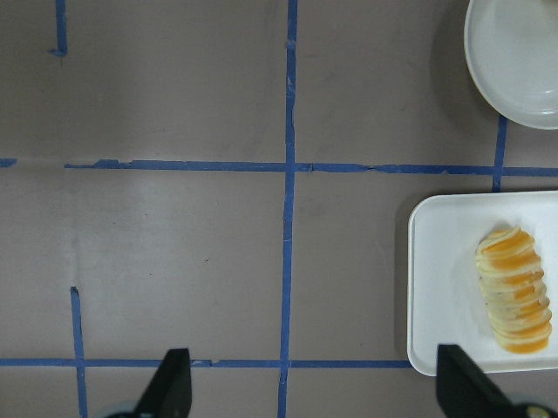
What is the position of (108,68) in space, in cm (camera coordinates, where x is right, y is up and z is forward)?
(-18.4, 15.0, 43.2)

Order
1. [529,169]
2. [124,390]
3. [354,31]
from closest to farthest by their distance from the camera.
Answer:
[354,31], [529,169], [124,390]

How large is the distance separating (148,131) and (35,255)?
0.639 feet

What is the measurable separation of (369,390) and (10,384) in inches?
17.28

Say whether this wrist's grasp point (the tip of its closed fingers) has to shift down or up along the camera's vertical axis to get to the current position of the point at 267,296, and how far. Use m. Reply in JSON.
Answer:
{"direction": "down", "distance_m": 0.046}

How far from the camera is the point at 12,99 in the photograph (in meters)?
0.43

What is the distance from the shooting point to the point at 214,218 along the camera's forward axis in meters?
0.46

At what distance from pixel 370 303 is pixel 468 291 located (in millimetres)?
118

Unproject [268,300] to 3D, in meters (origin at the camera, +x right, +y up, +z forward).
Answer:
(-0.015, -0.108, 0.481)

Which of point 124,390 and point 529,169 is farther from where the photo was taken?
point 124,390

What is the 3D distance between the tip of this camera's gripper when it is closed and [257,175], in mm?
314

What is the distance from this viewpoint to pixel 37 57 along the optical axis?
0.43 m

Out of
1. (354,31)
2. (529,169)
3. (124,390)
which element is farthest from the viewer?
(124,390)

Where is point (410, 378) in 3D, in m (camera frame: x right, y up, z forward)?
(0.161, -0.210, 0.503)

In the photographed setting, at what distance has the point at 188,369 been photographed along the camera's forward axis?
14.4cm

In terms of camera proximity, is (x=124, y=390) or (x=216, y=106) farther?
(x=124, y=390)

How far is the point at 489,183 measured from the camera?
466 mm

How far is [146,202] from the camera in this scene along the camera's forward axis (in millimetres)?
456

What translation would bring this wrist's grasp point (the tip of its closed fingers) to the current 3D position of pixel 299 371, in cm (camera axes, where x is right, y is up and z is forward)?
(1.1, -14.2, 33.7)

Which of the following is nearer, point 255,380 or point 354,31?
point 354,31

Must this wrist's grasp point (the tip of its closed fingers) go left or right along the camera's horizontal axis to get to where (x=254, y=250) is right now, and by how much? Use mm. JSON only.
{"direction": "left", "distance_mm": 43}

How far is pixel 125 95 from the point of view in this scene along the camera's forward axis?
0.44 meters

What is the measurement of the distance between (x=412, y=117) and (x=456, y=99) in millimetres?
52

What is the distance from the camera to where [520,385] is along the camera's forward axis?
511mm

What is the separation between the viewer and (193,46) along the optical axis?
43.2cm

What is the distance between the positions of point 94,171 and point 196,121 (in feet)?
0.41

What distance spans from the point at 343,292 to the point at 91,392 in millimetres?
331
